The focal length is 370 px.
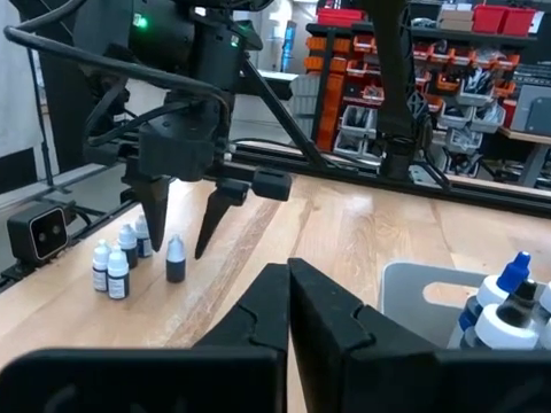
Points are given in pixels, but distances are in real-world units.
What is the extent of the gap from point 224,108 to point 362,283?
232 millimetres

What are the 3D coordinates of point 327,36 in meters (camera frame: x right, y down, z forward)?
(0.330, -1.093, 2.420)

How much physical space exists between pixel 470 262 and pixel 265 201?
284mm

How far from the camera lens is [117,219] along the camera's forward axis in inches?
18.24

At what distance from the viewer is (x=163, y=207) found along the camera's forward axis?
34.4 centimetres

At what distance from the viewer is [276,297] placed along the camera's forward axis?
0.08m

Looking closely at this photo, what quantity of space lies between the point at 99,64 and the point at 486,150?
2297 mm

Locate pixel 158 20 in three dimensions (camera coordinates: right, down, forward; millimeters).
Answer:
(-80, -128, 251)

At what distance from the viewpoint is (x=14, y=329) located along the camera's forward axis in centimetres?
27.7

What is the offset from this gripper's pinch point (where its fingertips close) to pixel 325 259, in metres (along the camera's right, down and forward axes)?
(0.054, 0.043, 0.328)

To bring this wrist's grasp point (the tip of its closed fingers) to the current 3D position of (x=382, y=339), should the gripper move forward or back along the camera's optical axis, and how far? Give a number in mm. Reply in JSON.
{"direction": "back", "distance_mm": 47}

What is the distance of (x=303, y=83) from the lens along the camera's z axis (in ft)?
8.61

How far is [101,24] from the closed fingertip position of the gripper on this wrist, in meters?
0.22

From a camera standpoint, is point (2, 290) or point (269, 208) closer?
point (2, 290)

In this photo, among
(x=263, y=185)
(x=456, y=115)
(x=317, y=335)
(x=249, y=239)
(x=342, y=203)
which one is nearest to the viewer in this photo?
(x=317, y=335)

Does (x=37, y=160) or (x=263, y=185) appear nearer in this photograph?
(x=263, y=185)

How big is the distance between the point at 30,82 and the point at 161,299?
2.56 metres

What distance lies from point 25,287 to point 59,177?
2.63m

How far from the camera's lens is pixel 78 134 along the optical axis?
268.1cm

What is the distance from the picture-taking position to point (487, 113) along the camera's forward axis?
6.635 feet

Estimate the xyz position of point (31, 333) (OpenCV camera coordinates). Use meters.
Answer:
(-0.189, 0.098, 0.275)

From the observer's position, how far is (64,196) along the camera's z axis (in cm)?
242.2

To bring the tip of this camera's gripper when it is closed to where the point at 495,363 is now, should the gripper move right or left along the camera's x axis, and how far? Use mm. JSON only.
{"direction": "right", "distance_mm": 18}

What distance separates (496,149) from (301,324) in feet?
7.80

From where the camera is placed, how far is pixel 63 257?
373mm

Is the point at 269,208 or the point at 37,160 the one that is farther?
the point at 37,160

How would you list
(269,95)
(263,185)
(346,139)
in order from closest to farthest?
(263,185), (269,95), (346,139)
